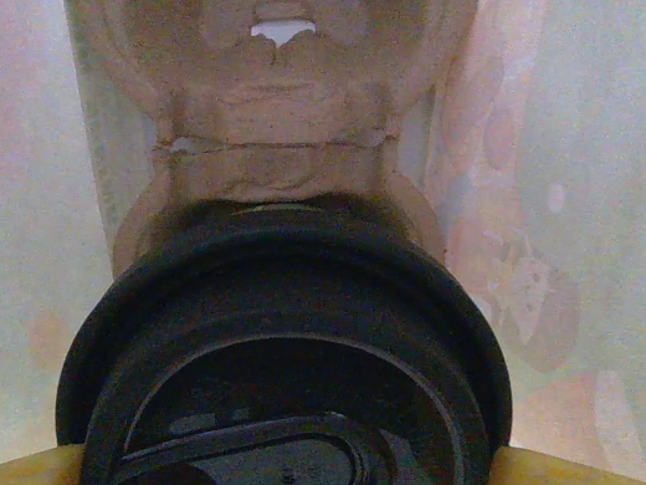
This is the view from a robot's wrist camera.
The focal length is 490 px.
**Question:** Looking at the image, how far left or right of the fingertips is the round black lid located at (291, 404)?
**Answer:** 0.1 centimetres to the left

